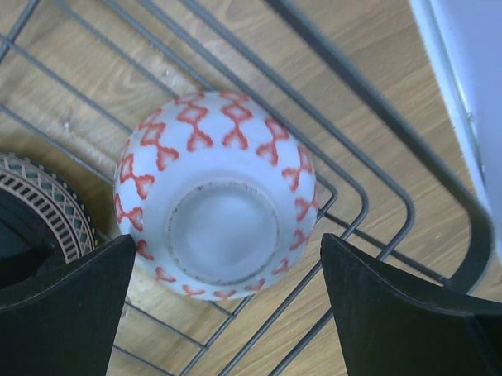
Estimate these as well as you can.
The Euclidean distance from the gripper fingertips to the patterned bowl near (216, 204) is 0.020 m.
